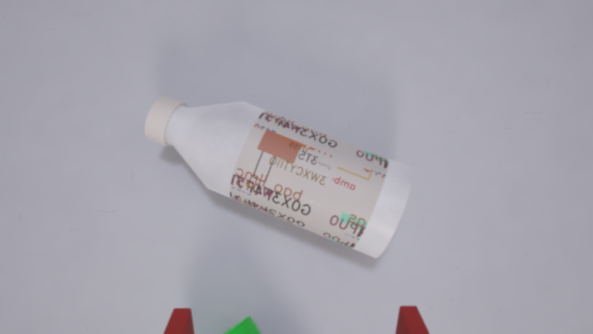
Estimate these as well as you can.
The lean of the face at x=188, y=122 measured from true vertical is 62°.
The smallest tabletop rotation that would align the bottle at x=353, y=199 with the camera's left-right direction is 22°.
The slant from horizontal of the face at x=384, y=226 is 31°.
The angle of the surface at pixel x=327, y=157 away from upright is 72°.
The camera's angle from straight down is 15°.
